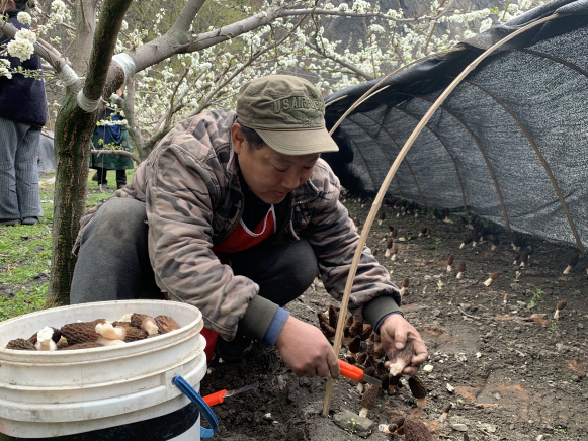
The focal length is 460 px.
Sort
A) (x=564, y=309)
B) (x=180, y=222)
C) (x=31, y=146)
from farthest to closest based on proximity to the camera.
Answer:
(x=31, y=146) → (x=564, y=309) → (x=180, y=222)

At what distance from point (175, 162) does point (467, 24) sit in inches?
303

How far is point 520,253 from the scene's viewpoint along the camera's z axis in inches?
212

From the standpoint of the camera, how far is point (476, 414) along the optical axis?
2.75 metres

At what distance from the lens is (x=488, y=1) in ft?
130

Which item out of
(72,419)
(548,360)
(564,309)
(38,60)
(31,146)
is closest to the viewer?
(72,419)

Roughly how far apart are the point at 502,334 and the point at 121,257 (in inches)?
123

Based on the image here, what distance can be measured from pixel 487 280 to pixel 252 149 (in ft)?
12.1

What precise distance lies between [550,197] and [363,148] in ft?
13.6

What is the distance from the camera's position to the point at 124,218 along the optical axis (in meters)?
2.26

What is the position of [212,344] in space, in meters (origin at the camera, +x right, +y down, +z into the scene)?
(-0.45, 0.68, 2.50)

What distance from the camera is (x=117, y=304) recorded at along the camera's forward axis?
5.68 feet

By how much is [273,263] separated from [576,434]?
76.9 inches

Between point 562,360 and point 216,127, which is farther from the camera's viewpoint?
point 562,360

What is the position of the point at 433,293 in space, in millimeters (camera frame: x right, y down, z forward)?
(1445, 763, 4821)

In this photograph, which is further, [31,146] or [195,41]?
[31,146]

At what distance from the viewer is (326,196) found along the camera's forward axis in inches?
99.2

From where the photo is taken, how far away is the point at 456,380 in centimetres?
313

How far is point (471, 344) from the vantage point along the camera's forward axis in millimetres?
3689

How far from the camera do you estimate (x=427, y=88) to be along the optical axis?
16.9ft

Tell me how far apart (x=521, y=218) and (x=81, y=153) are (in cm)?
499

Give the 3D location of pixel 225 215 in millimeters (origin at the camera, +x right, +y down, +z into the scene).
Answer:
(-354, -23, 2337)

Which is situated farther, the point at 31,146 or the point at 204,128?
the point at 31,146
